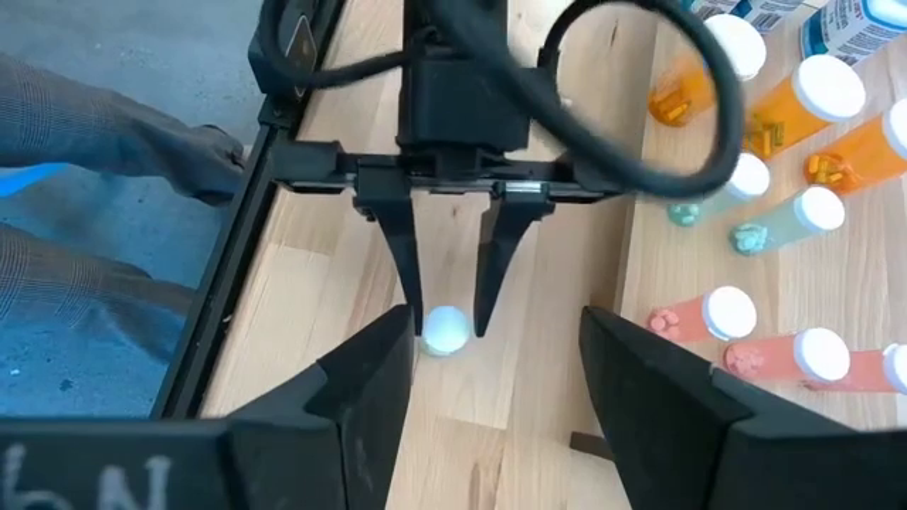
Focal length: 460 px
For alignment with the bottle at (865,157), the direction of travel is right.
For alignment with the white cap at (829,89), the direction of travel is right.
Along the camera's viewing axis, the white cap at (829,89) is 0.28 m out.
In the camera picture, the jaws need to travel toward the bottle at (865,157) by going up.
To be level with the bottle at (865,157), the gripper must still advance 0.21 m.
